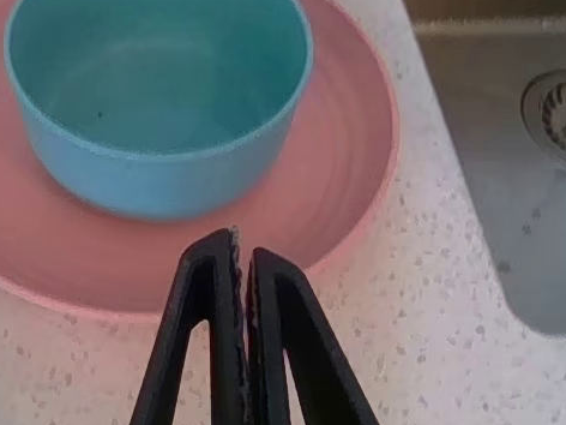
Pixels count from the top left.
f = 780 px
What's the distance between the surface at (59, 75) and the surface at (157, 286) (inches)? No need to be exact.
Roughly 4 in.
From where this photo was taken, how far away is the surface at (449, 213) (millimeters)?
Roughly 323 mm.
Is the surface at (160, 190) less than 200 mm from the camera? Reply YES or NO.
NO.
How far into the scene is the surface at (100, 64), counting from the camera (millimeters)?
Roughly 324 mm.
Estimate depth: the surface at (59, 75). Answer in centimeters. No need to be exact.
Roughly 31 cm.
